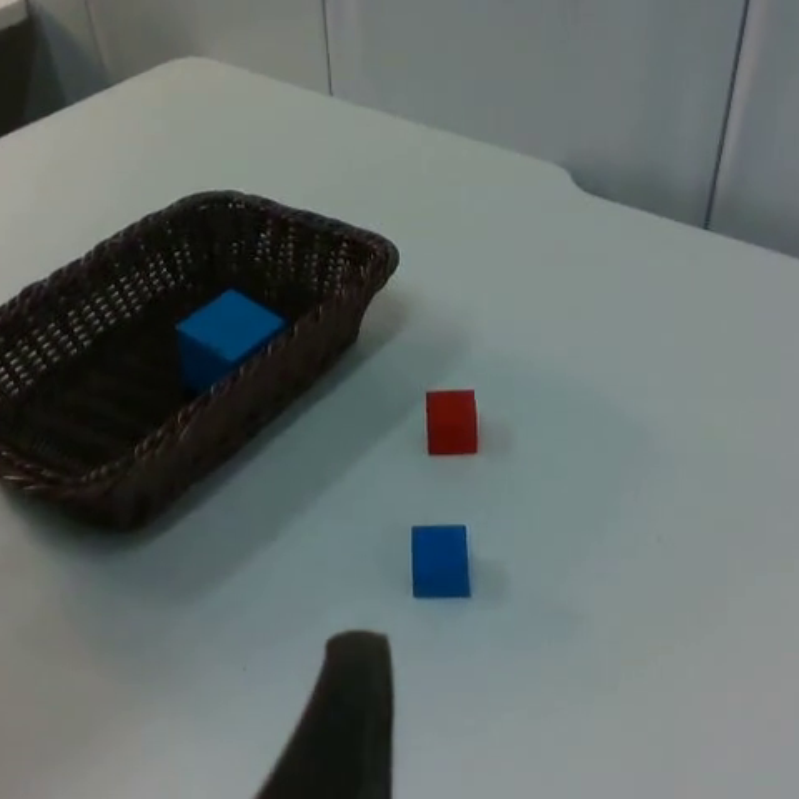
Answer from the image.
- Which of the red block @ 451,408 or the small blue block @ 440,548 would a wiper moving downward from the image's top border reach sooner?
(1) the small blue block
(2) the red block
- (2) the red block
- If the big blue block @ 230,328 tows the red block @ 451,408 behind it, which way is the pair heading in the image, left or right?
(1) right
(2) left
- (2) left
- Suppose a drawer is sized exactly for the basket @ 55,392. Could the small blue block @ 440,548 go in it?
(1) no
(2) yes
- (2) yes
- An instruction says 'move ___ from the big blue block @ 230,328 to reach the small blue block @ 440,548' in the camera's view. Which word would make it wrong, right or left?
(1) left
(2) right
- (1) left
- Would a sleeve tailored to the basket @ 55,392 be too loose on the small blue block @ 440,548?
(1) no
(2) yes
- (2) yes
